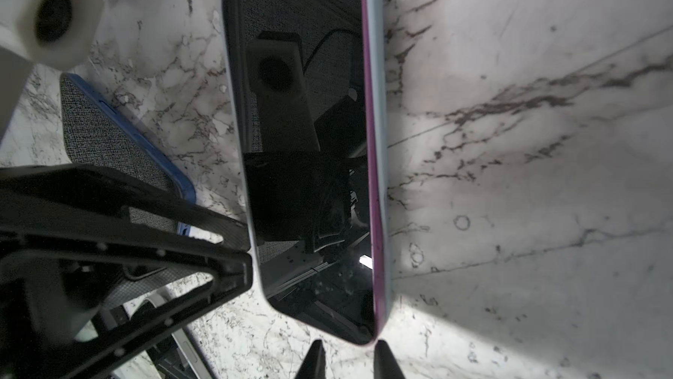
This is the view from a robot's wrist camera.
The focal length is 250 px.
What's the fingertip-to-target distance if the target is the blue-edged phone @ 116,138?
20.3 cm
